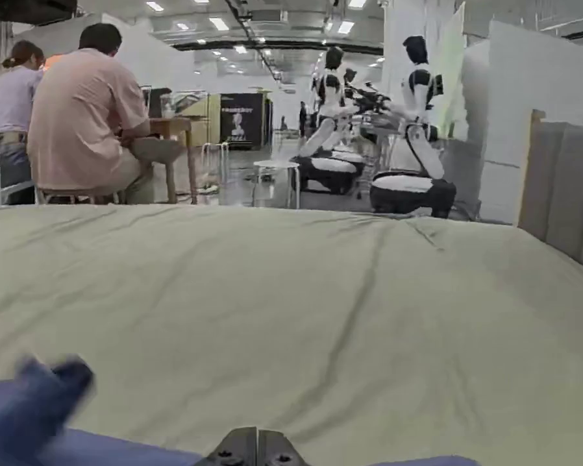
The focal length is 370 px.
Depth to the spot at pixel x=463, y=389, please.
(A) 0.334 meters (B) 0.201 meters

(A) 0.334 meters

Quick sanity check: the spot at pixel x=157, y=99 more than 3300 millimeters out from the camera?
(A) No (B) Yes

(A) No

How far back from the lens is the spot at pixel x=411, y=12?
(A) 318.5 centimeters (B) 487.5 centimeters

(B) 487.5 centimeters

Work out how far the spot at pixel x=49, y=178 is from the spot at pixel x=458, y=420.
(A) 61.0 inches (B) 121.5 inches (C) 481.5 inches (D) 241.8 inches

(A) 61.0 inches

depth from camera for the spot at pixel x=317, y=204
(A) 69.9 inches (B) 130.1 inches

(B) 130.1 inches

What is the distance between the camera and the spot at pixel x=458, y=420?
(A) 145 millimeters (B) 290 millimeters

(B) 290 millimeters

